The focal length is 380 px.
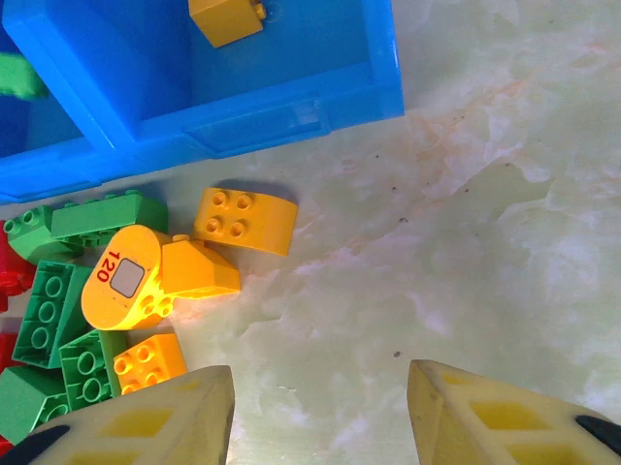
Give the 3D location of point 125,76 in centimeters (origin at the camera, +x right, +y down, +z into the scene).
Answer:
(-10.0, -8.4, 20.0)

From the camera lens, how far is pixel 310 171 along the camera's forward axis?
23.2 centimetres

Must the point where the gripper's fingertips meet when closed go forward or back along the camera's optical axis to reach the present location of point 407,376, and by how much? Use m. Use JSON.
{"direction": "forward", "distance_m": 0.100}

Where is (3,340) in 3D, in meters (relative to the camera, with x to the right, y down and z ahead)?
(-0.203, 0.070, 0.244)

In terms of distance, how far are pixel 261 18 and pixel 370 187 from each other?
14.3 cm

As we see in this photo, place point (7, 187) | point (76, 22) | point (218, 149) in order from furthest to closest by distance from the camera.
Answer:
point (7, 187) > point (218, 149) > point (76, 22)

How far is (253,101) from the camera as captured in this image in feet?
0.613

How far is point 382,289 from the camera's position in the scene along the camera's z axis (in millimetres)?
205

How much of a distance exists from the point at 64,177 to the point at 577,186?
29.3 centimetres

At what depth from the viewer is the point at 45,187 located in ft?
0.806

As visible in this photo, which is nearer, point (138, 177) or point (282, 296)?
point (282, 296)

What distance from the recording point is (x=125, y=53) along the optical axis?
203 mm

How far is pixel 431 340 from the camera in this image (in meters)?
0.193

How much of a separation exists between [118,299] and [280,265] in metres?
0.093

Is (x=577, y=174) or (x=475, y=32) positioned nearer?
(x=577, y=174)

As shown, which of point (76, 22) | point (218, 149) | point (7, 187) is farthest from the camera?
point (7, 187)

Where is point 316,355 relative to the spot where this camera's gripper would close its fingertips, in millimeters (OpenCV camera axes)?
(0, 30, 114)

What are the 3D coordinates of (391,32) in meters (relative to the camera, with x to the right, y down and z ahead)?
(0.032, -0.083, 0.154)

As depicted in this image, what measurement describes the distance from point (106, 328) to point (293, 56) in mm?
204

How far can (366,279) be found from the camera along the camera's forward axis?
209 mm

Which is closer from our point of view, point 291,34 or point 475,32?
point 475,32

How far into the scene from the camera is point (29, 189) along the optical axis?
246 millimetres

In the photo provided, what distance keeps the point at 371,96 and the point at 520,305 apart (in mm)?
126

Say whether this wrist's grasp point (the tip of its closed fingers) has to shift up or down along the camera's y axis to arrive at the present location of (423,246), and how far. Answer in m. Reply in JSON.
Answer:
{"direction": "up", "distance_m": 0.029}

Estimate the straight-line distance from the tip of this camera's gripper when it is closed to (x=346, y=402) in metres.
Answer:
0.118

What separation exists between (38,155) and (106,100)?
0.073 m

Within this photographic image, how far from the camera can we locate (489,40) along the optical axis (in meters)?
0.219
